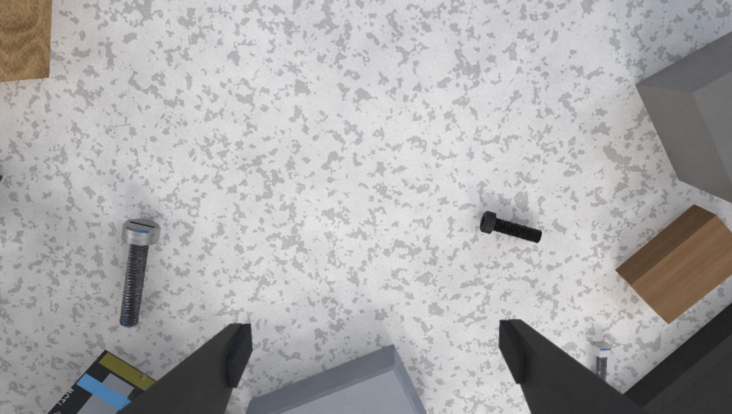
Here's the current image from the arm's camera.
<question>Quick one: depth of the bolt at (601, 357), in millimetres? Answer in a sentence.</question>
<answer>It's about 260 mm away.</answer>
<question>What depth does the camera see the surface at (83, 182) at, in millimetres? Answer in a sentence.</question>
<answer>I'd say 250 mm.</answer>
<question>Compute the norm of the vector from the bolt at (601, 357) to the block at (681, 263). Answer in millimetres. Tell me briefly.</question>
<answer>About 55 mm apart.</answer>
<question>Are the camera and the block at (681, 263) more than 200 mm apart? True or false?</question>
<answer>True.</answer>
